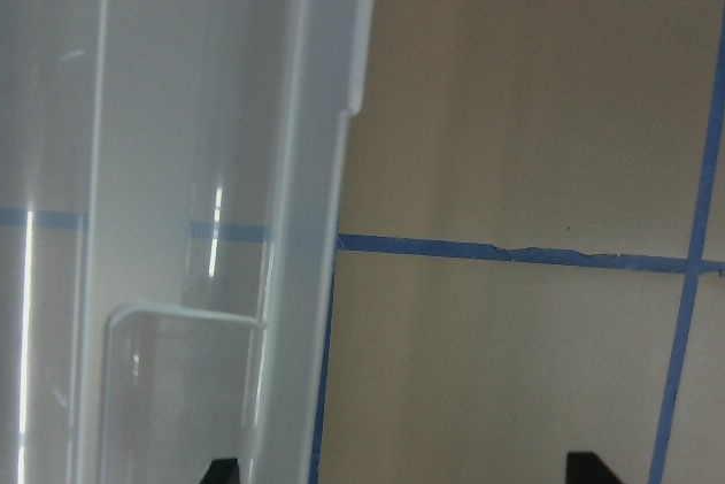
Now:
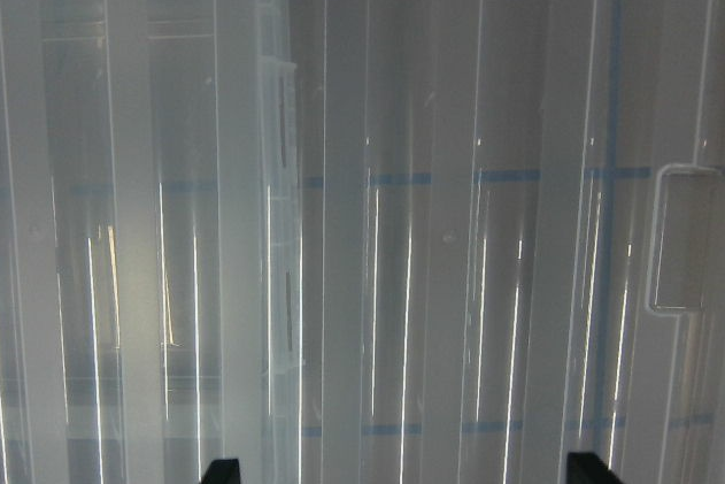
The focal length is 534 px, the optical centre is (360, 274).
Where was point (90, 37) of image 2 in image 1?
out of view
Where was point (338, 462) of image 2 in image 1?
out of view
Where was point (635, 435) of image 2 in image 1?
out of view
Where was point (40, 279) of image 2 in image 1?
out of view
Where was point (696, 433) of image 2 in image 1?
out of view
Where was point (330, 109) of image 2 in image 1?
out of view
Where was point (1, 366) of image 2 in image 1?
out of view
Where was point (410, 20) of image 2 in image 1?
out of view
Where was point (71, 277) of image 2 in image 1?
out of view
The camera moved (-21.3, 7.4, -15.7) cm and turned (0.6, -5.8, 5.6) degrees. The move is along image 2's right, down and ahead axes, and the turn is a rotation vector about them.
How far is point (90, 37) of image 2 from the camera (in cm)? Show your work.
Match in image 1: out of view, so can't triangulate
Depth ~ 46.4 cm
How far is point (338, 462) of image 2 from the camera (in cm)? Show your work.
Match in image 1: out of view, so can't triangulate
Depth ~ 52.6 cm
